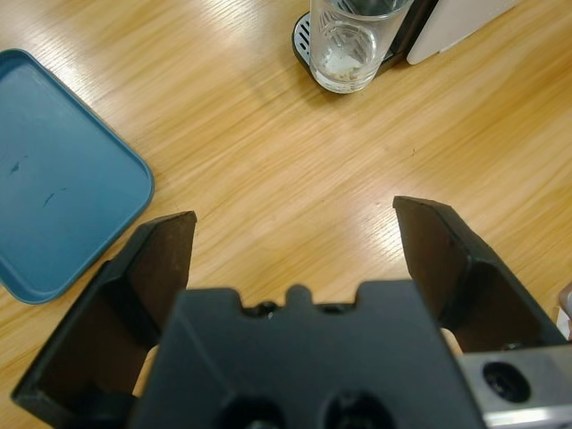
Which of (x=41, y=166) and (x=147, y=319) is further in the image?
(x=41, y=166)

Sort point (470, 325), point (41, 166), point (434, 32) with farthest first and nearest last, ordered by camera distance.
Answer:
point (41, 166), point (434, 32), point (470, 325)

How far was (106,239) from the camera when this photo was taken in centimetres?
24.5

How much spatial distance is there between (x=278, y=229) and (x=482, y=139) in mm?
227

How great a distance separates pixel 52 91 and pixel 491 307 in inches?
15.40

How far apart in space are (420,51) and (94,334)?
1.047 ft

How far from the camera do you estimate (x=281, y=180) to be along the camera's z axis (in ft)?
0.854

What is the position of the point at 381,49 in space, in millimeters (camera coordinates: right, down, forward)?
(69, -141, 205)

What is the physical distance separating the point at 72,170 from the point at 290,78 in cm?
23.4

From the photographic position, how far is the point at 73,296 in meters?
0.244

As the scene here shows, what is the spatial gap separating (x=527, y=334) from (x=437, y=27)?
0.878ft

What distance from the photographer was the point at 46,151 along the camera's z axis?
10.15 inches

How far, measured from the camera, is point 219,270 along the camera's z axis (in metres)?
0.250

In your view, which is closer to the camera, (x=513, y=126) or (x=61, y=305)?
(x=61, y=305)

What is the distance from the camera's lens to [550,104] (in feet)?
0.904

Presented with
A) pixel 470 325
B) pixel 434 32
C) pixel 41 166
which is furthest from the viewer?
pixel 41 166

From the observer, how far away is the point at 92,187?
255mm

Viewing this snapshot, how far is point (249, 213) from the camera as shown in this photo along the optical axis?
0.840 feet

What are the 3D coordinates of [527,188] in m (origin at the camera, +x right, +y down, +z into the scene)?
(0.238, -0.044, 0.265)

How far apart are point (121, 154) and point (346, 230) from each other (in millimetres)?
231

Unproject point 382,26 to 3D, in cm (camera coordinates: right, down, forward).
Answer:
(6.2, -13.9, 17.8)

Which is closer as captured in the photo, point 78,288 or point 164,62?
point 78,288

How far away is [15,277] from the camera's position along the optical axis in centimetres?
24.5
